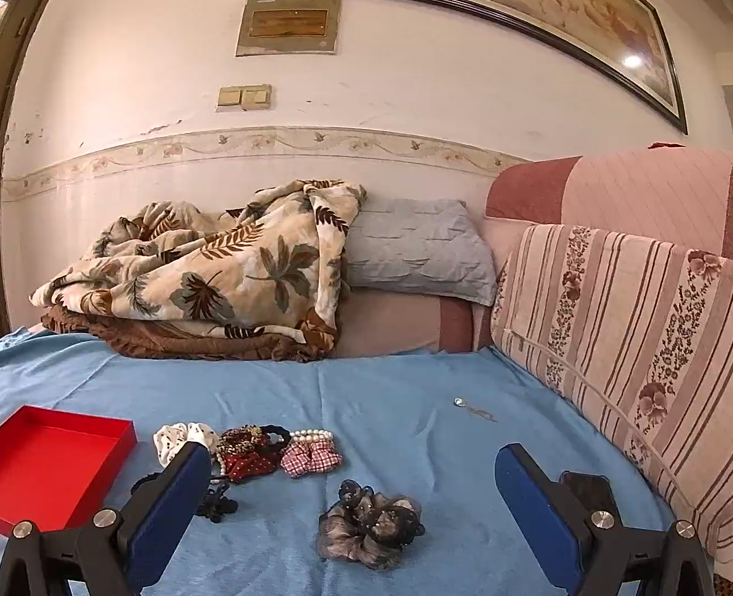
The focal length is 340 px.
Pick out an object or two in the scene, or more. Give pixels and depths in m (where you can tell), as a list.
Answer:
- dark grey scrunchie [371,524]: 0.250 m
- small necklace [474,409]
- pearl bracelet [312,435]

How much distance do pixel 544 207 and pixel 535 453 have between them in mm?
586

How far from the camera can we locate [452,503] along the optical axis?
0.33 metres

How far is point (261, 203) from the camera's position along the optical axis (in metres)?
0.86

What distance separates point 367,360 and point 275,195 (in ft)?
1.65

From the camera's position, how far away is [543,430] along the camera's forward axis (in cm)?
47.0

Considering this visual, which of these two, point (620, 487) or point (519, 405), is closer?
point (620, 487)

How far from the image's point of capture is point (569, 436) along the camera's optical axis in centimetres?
44.7

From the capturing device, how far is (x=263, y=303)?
0.68 meters

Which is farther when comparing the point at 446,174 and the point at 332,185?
the point at 446,174

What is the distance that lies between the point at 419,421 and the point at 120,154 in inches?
46.16

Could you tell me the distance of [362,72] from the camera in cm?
92.8

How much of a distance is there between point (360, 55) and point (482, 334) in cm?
93.6

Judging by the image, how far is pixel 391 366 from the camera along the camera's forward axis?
69.4 cm

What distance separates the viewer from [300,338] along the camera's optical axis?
0.72 metres

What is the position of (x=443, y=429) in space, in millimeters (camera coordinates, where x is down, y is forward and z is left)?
(195, 480, -118)

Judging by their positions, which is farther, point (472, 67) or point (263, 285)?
point (472, 67)

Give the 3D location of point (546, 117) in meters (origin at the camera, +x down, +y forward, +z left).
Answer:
(-0.700, 1.036, -0.671)
